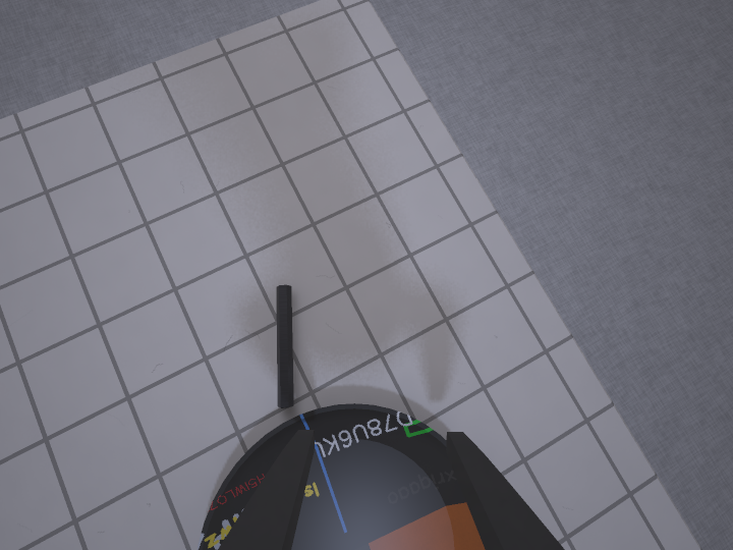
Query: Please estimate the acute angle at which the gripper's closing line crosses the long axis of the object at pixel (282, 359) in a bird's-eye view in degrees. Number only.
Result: 86
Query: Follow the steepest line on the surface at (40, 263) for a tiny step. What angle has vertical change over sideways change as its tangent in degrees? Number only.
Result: 0
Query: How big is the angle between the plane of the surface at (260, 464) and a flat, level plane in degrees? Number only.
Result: 31
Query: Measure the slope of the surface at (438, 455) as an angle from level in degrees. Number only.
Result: 32
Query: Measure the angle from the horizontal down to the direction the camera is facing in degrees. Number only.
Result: 79
